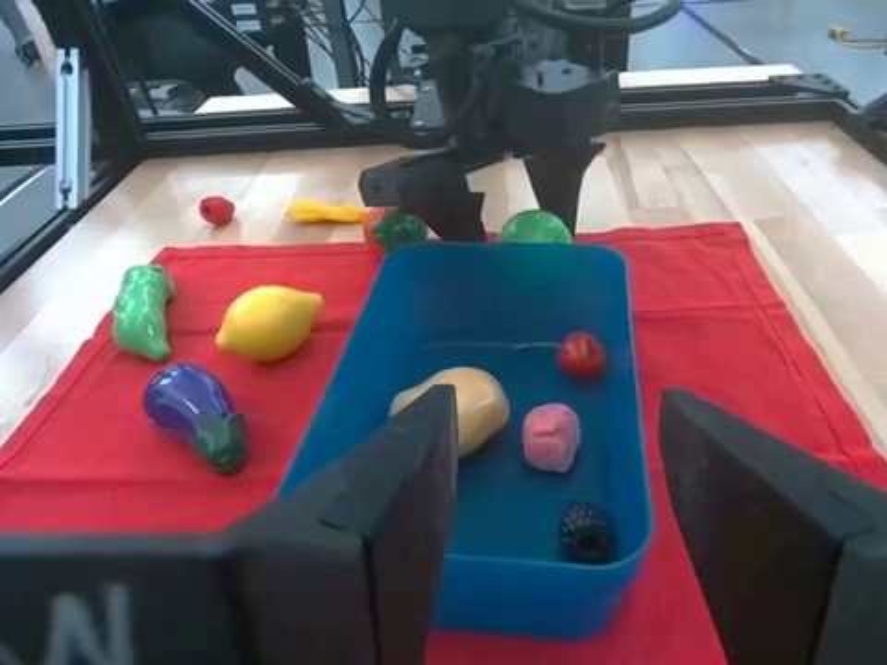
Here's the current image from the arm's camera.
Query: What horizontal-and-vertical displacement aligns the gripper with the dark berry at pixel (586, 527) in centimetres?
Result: Roughly 2.4 centimetres right and 10.5 centimetres down.
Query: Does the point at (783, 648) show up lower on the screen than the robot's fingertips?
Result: Yes.
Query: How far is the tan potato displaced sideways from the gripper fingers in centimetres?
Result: Best guess: 1.9 centimetres left.
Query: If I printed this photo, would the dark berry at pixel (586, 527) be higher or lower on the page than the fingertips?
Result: The dark berry at pixel (586, 527) is lower in the photo.
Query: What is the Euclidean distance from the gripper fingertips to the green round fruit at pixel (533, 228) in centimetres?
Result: That's about 27.9 centimetres.
